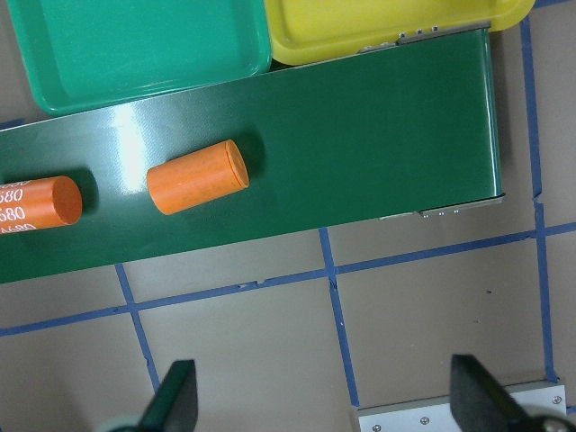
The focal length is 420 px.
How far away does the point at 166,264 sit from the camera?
495 millimetres

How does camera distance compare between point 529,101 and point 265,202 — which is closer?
point 265,202

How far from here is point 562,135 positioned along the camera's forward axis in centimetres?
44.2

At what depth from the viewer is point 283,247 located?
1.589 ft

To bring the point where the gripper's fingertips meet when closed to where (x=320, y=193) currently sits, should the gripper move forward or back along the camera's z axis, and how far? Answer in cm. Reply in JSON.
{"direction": "forward", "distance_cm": 23.5}

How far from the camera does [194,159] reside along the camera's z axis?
371mm

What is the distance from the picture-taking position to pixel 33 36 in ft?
1.396

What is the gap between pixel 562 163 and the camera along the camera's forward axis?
449 mm

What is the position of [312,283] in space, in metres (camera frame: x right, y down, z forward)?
(0.028, 0.079, 0.494)

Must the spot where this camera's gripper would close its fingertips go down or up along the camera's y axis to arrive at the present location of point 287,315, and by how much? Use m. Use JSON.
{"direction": "down", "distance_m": 0.061}

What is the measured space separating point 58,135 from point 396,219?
0.357 metres

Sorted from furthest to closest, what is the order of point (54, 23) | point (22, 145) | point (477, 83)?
point (54, 23) > point (22, 145) > point (477, 83)

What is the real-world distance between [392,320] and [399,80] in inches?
11.03

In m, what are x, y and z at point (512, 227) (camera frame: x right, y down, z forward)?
(0.251, 0.011, 0.468)

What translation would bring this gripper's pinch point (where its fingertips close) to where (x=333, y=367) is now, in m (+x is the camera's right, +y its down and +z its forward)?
(0.043, 0.130, 0.360)

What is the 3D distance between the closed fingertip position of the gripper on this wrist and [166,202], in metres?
0.261

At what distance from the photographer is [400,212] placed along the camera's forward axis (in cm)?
39.5

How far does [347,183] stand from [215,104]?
0.465 feet

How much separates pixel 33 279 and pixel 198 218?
0.254 meters

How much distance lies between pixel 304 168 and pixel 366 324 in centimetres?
22.3

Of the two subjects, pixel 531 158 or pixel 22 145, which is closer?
pixel 22 145

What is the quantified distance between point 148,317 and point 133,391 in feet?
0.361

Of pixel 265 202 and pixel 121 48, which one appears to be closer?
pixel 265 202

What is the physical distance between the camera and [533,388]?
509 millimetres

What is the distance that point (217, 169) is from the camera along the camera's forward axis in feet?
1.199

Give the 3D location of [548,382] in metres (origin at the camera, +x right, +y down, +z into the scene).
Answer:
(0.319, 0.203, 0.510)

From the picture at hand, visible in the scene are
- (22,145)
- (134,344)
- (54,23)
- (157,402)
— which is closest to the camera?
(157,402)
